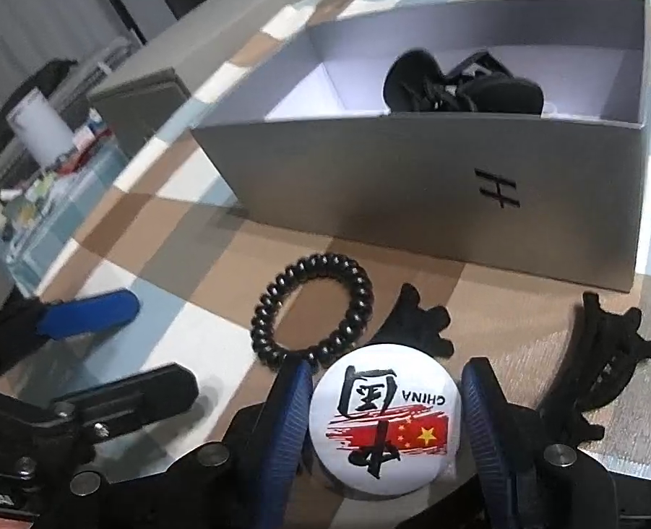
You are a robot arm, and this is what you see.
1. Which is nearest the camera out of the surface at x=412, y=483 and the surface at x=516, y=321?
the surface at x=412, y=483
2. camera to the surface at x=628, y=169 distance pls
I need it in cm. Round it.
~8 centimeters
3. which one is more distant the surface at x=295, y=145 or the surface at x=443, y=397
the surface at x=295, y=145
